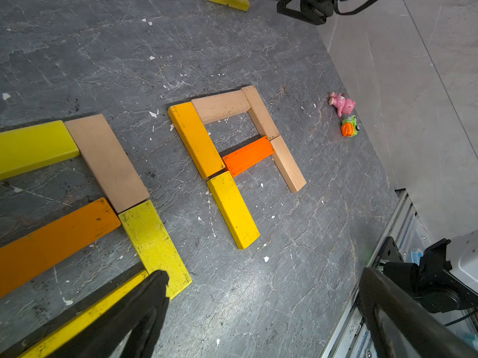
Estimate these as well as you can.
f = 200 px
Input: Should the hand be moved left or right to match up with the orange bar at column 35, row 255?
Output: left
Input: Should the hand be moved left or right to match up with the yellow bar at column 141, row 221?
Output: left
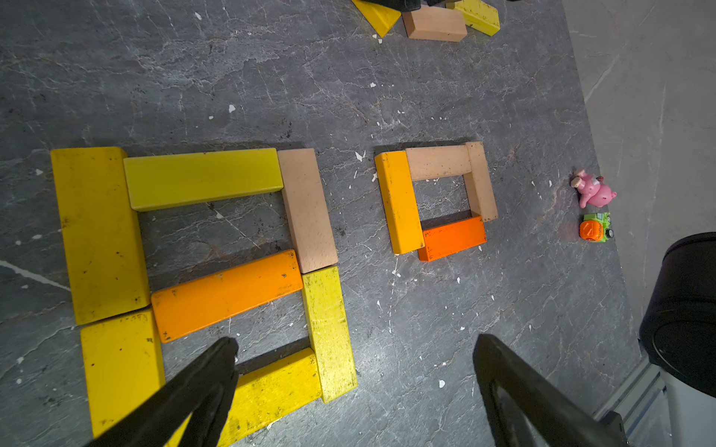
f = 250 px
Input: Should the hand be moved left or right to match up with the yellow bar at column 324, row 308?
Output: left
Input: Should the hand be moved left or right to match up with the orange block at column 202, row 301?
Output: left
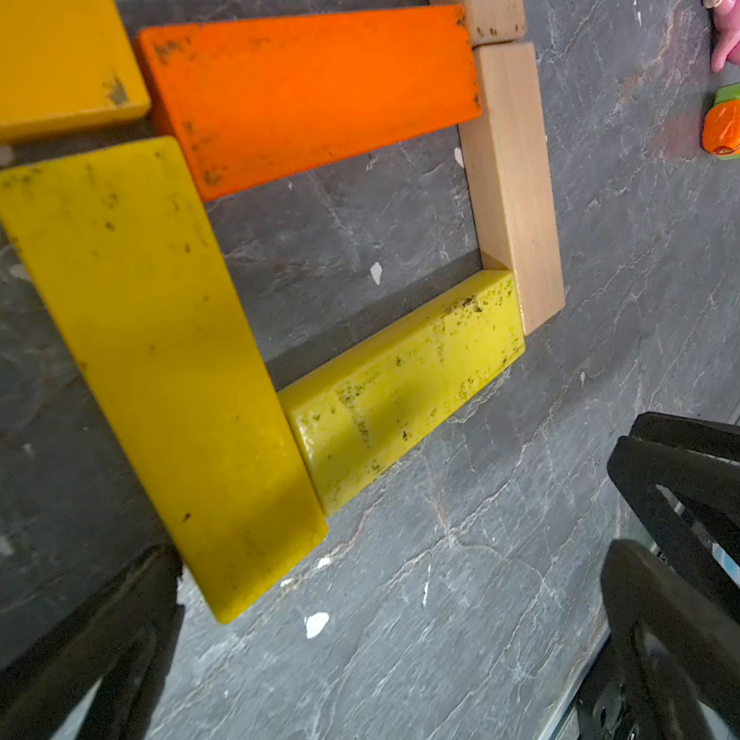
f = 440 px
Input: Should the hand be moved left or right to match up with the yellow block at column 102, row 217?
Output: left
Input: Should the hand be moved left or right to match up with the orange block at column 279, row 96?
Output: left
